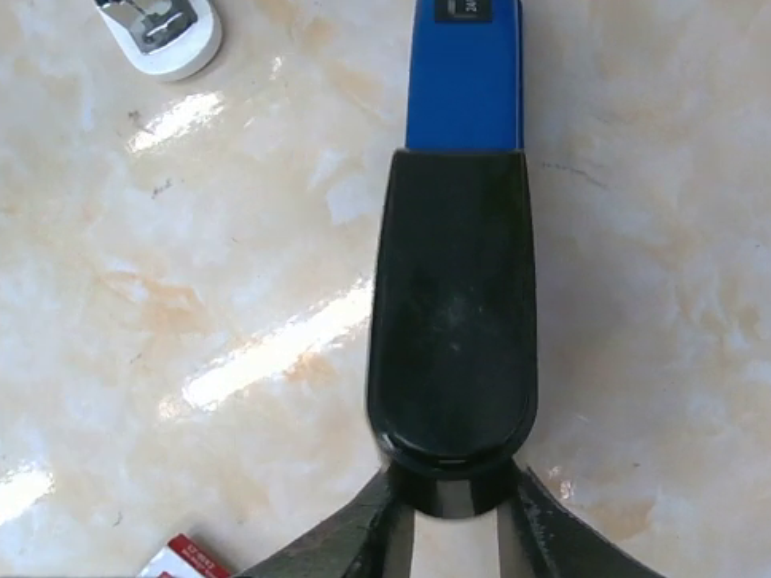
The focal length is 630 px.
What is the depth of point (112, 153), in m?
0.196
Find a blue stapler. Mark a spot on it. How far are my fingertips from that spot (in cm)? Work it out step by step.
Where the fingertips would meet: at (457, 467), depth ≈ 14.9 cm
Blue stapler: at (462, 59), depth ≈ 14.2 cm
Ahead = object depth - fingertip depth = 14.2 - 14.9 = -0.7 cm
Right of the fingertips ≈ 0.1 cm
Down from the fingertips ≈ -9.4 cm
Straight-line distance = √(ahead² + right² + down²) = √((-0.7)² + 0.1² + (-9.4)²) = 9.4 cm
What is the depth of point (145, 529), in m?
0.210
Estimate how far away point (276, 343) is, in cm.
20.1
